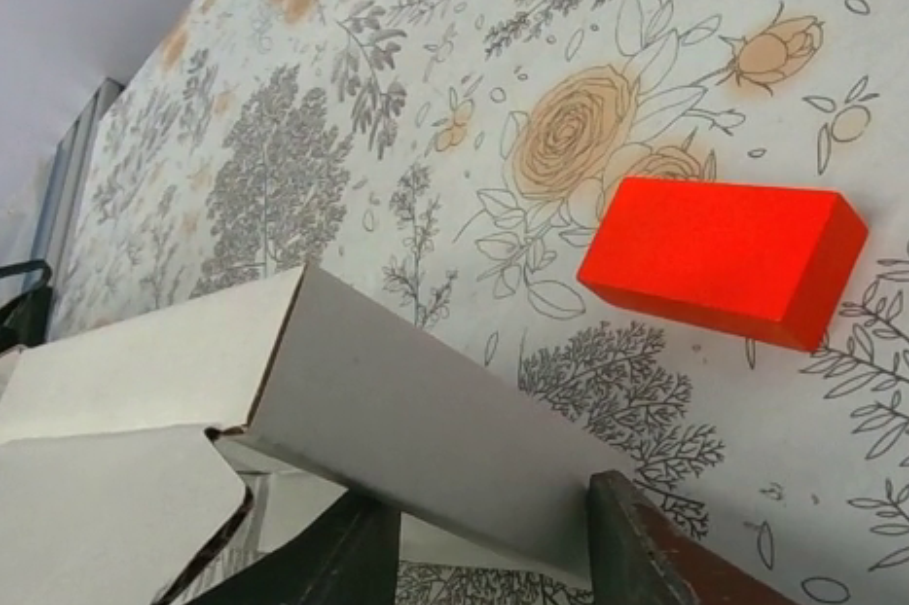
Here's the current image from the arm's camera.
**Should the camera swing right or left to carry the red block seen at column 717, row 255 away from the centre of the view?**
left

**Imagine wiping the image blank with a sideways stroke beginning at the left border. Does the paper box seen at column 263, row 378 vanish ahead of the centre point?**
yes

